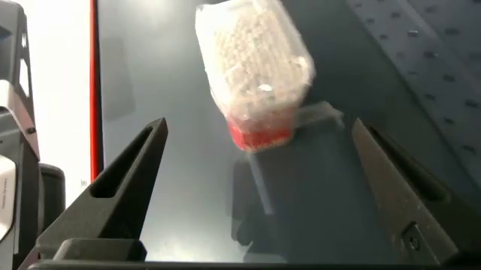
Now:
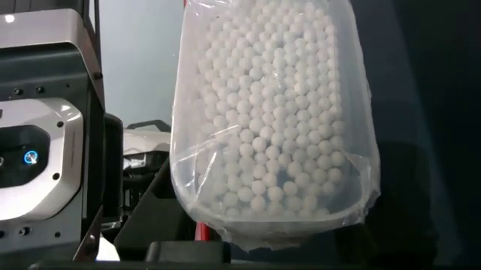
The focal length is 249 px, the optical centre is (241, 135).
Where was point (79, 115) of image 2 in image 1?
[12, 165]
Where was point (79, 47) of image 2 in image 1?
[10, 109]
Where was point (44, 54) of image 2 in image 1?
out of view
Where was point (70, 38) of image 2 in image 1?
[4, 103]
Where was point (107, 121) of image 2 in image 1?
[44, 169]
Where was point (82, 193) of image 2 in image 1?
[14, 233]
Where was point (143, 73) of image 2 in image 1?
hidden
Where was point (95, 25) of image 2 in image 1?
[29, 91]
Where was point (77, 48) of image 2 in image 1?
[9, 109]
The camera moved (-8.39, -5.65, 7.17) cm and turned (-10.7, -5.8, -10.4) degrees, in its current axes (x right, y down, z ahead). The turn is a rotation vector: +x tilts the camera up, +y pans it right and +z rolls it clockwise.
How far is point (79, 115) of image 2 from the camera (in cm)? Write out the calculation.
Same point in image 1: (12, 165)
Lens distortion: small
Without the rotation = (12, 165) rotated by (10.7, 5.8, 10.4) degrees = (55, 81)
Shift in y = 81 - 115 = -34 px
Pixels from centre = 81 - 135 = -54 px
Depth = (focal length * move down - pixels from centre * move ahead) / shift = (249 * (-5.65) - (-54) * 7.17) / (-34) = (-1406.85 - (-387.18)) / (-34) = -1019.67 / (-34) = 30.0 cm
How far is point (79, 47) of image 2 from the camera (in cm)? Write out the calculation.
Same point in image 1: (10, 109)
Lens distortion: small
Without the rotation = (10, 109) rotated by (10.7, 5.8, 10.4) degrees = (55, 26)
Shift in x = 55 - 79 = -24 px
Pixels from centre = 55 - 241 = -186 px
Depth = (focal length * move right - pixels from centre * move ahead) / shift = (249 * (-8.39) - (-186) * 7.17) / (-24) = (-2089.11 - (-1333.62)) / (-24) = -755.49 / (-24) = 31.5 cm
